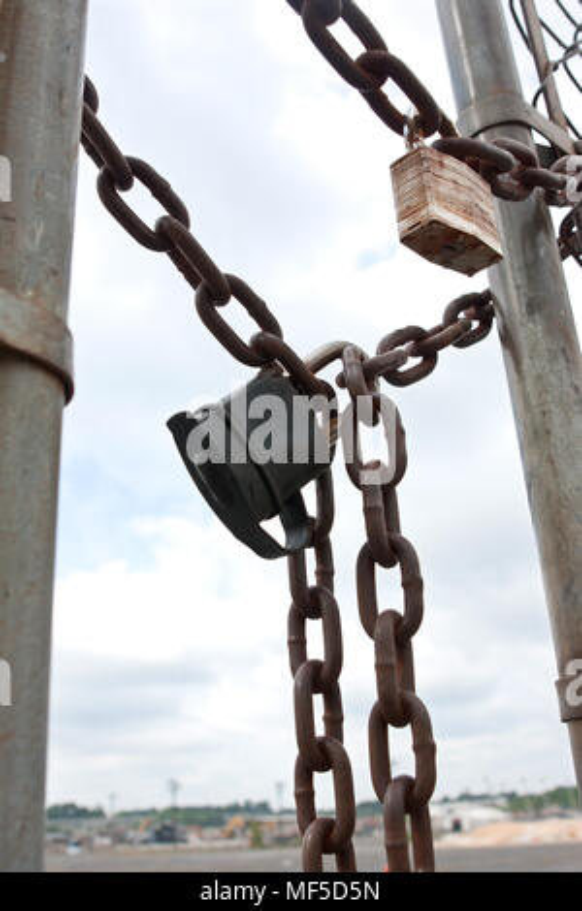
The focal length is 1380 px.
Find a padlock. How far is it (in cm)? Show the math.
Location: (255, 466)
Opposite edges: (255, 378), (268, 559)
Size in the image = √((268 - 255)² + (559 - 378)²) = 181 px
Real size ≈ 8.0 cm
Depth = focal length × real size / size in the image = 1380 × 8.0 / 181 = 61.0 cm
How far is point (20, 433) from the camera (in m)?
0.417
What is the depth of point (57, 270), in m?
0.436
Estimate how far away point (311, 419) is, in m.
0.638
